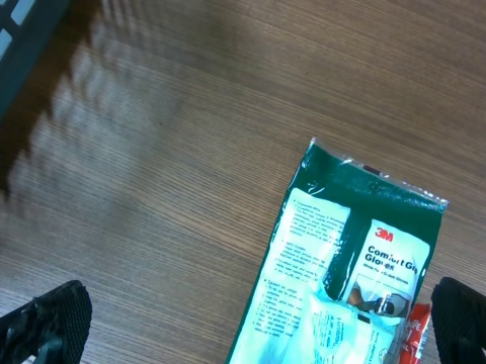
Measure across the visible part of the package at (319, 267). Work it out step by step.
True size ~ 12.8 cm
Edge pixels: (267, 249), (414, 300)
Size in the image = sqrt((414 - 267)**2 + (300 - 249)**2) = 156 px
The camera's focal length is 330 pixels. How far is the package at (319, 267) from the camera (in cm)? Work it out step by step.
Depth = focal length * true size / size in the image = 330 * 12.8 / 156 = 27.1 cm
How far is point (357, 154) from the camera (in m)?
0.298
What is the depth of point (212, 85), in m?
0.297
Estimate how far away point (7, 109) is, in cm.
27.7
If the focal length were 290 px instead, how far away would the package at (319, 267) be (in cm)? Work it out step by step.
Depth = focal length * true size / size in the image = 290 * 12.8 / 156 = 23.8 cm
